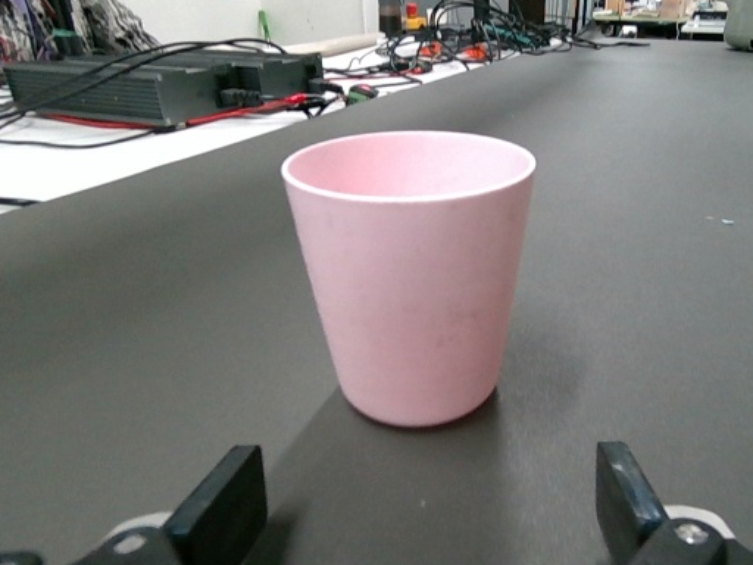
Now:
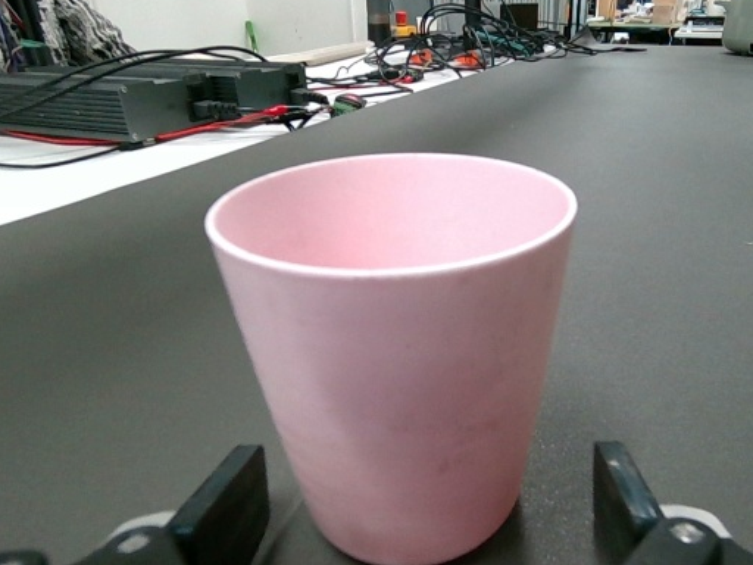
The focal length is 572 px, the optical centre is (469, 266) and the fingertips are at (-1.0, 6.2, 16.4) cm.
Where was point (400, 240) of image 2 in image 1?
[411, 185]
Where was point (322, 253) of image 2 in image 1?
[360, 190]
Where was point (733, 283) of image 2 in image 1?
[689, 249]
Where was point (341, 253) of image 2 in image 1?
[372, 191]
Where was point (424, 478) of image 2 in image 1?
[424, 351]
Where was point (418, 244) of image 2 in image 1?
[423, 187]
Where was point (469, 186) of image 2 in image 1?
[465, 158]
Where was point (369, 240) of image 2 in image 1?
[390, 186]
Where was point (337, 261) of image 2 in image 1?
[371, 192]
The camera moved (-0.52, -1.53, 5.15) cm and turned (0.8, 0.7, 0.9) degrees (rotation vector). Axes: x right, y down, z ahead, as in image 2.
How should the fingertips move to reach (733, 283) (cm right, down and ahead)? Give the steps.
Same point in image 1: (689, 249)
Lens distortion: small
Without the rotation = (689, 249) rotated by (-0.8, -0.7, -0.9) degrees = (681, 254)
Parallax in x = 681 - 733 = -52 px
Pixels from centre = 681 - 469 = 212 px
Depth = (focal length · move right - pixels from centre · move ahead) / parallax = (572 · (-0.52) - 212 · 5.15) / (-52) = (-297.44 - 1091.8) / (-52) = -1389.24 / (-52) = 26.7 cm
Right of the camera = (x - centre x) · depth / focal length = (733 - 469) · 26.7 / 572 = 12.3 cm
Down from the camera = (y - centre y) · depth / focal length = (283 - 266) · 26.7 / 572 = 0.8 cm
Offset = (right, down, depth) - fingertips = (12.3, 0.8, 26.7) - (-1.0, 6.2, 16.4) = (13.3, -5.4, 10.3) cm
Between the fingers? no
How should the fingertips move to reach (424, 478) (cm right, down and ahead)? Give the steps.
Same point in image 1: (424, 351)
Lens distortion: small
Without the rotation = (424, 351) rotated by (-0.8, -0.7, -0.9) degrees = (418, 360)
Parallax in y = 360 - 478 = -118 px
Pixels from centre = 360 - 266 = 94 px
Depth = (focal length · move down - pixels from centre · move ahead) / parallax = (572 · (-1.53) - 94 · 5.15) / (-118) = (-875.16 - 484.1) / (-118) = -1359.26 / (-118) = 11.5 cm
Right of the camera = (x - centre x) · depth / focal length = (424 - 469) · 11.5 / 572 = -0.9 cm
Down from the camera = (y - centre y) · depth / focal length = (478 - 266) · 11.5 / 572 = 4.3 cm
Offset = (right, down, depth) - fingertips = (-0.9, 4.3, 11.5) - (-1.0, 6.2, 16.4) = (0.1, -1.9, -4.9) cm
Between the fingers? no
